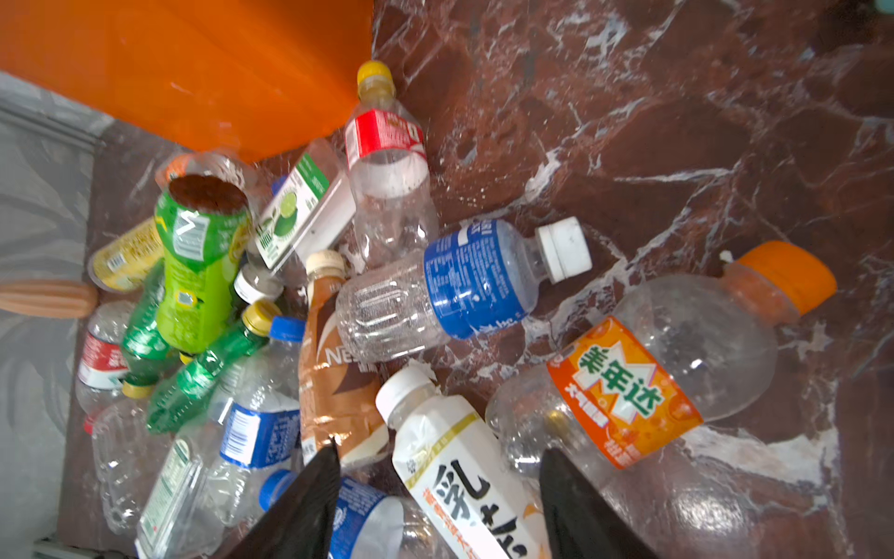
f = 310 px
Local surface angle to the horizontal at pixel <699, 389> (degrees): 29
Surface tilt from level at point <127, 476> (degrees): 30
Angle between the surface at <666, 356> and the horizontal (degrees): 14
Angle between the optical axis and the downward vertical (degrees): 26
